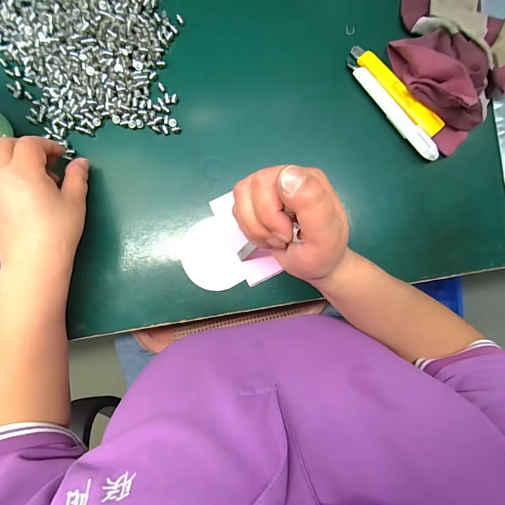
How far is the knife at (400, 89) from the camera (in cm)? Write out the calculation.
Edges: (352, 47), (438, 132)
Actual span across the view ≈ 12.9 cm
Apparent span = √((438 − 352)² + (132 − 47)²) = 121 px
Focal length ≈ 300 px
Distance from the camera = focal length × actual span / apparent span = 300 × 12.9 / 121 = 32.0 cm
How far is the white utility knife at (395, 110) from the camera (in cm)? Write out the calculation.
Edges: (347, 60), (439, 153)
Actual span across the view ≈ 13.9 cm
Apparent span = √((439 − 347)² + (153 − 60)²) = 131 px
Distance from the camera = focal length × actual span / apparent span = 300 × 13.9 / 131 = 31.8 cm
